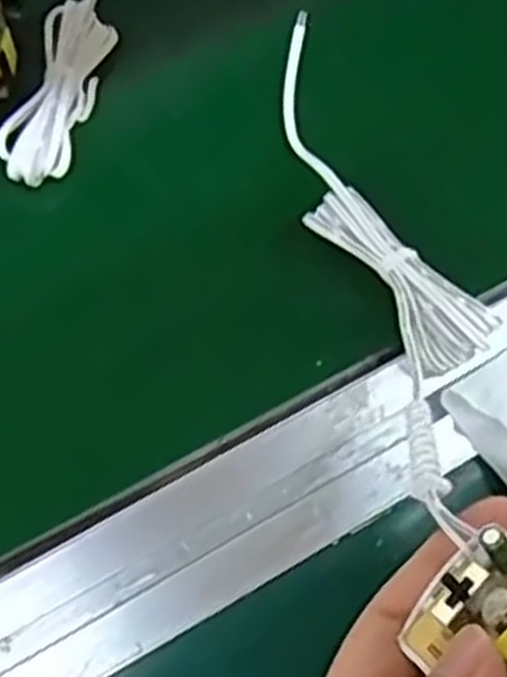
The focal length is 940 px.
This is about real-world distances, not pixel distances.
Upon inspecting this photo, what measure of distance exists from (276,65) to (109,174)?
7.6 centimetres

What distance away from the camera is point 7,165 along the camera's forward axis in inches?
12.90

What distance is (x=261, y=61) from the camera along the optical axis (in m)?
0.35

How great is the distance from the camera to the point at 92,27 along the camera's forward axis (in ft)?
1.15

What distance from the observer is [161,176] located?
1.112 feet

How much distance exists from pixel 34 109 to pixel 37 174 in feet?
0.08

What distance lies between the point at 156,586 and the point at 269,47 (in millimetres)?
202

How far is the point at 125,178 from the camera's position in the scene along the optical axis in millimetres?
338

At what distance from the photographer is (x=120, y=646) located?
10.67 inches

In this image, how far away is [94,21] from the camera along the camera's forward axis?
1.152ft

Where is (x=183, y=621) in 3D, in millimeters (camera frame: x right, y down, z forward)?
(-20, 82, 274)

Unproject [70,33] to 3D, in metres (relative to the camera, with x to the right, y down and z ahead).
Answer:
(-0.067, -0.113, 0.344)

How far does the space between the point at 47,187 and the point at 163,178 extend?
4.1 cm

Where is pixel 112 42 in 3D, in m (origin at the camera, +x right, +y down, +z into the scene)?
(-0.054, -0.115, 0.360)

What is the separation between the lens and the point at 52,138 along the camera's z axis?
0.33 meters

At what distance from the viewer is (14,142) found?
1.070 ft
